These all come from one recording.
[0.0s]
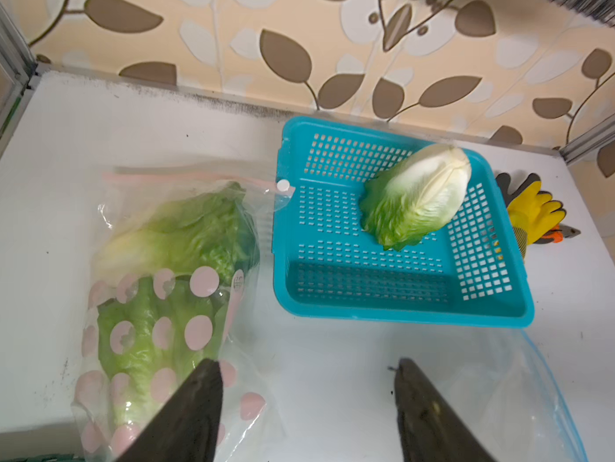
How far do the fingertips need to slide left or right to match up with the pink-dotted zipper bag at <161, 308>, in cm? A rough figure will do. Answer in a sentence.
The lateral offset of the pink-dotted zipper bag at <161, 308> from the gripper fingertips is 13 centimeters left.
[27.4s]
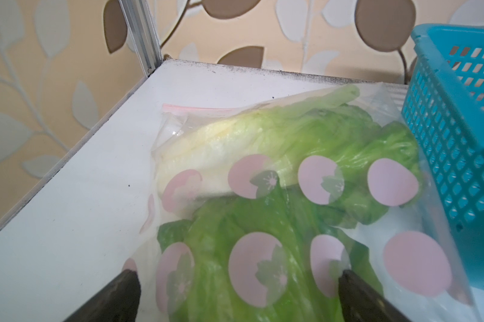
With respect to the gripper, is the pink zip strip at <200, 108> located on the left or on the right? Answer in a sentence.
Measured against the claw, the pink zip strip at <200, 108> lies left.
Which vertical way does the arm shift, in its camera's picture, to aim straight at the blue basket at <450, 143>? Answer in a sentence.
Per the wrist feed, pointing the jaws at the blue basket at <450, 143> needs a move up.
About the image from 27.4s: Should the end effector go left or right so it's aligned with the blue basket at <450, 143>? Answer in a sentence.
Aligning the TCP with the blue basket at <450, 143> requires a shift to the right.
